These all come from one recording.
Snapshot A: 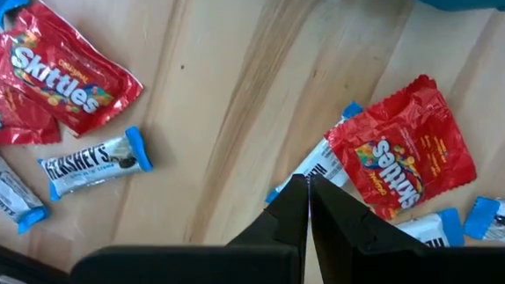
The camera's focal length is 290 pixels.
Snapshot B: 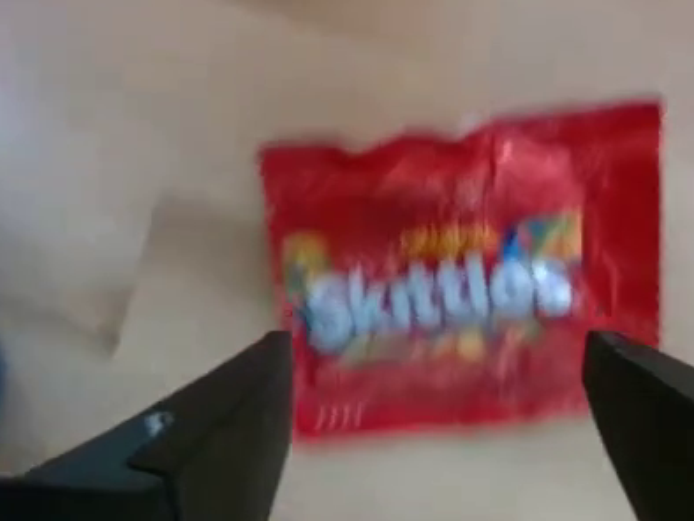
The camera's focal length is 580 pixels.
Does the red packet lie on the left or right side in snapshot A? right
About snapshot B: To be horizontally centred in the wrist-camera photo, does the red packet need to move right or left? left
